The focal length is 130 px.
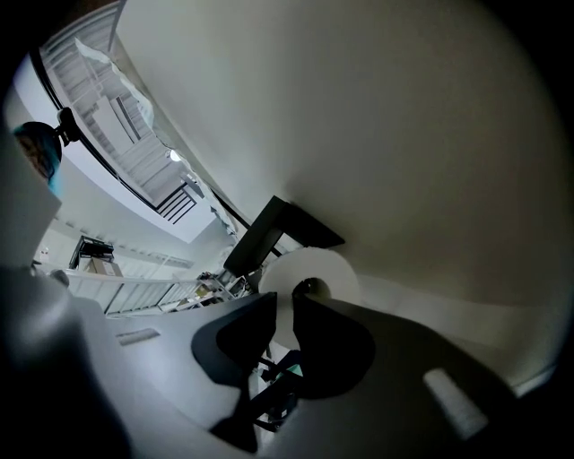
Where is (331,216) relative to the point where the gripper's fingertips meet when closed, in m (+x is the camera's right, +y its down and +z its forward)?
(0.047, -0.062, 0.006)

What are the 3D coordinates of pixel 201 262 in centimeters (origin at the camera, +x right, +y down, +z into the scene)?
(-214.7, 92.3, 311.4)

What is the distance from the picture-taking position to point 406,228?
59 millimetres

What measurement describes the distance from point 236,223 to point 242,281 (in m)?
2.718

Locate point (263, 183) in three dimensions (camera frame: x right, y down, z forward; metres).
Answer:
(-0.026, -0.053, 0.160)

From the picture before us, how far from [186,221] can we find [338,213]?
315.0 cm

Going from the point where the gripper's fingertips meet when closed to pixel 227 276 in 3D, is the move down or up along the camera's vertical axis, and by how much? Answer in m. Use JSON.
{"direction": "down", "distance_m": 1.216}

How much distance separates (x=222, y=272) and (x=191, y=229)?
4.539 feet

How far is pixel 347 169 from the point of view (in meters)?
0.062

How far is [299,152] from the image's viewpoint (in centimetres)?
7.6

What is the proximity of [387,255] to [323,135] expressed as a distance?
10.1 cm

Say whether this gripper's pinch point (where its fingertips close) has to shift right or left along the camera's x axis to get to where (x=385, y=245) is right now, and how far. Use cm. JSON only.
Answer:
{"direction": "right", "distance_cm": 8.1}

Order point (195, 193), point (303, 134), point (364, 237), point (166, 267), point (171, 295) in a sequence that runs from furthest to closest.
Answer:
point (195, 193) → point (166, 267) → point (171, 295) → point (364, 237) → point (303, 134)

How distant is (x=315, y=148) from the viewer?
65mm

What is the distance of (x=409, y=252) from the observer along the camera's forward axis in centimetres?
7.0

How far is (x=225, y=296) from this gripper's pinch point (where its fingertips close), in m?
3.462

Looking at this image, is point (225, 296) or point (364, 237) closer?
point (364, 237)

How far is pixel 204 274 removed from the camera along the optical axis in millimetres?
2584

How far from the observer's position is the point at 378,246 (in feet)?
0.307

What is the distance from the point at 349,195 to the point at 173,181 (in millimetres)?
4468

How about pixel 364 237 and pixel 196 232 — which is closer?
pixel 364 237

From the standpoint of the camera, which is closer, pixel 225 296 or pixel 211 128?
pixel 211 128

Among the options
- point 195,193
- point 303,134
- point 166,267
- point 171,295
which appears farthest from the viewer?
point 195,193

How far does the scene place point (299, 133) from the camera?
2.48 inches

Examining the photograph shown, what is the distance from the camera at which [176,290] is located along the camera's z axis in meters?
1.654

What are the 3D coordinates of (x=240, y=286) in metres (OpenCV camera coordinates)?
(-1.112, 1.524, 3.185)

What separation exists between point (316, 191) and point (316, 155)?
0.032 metres
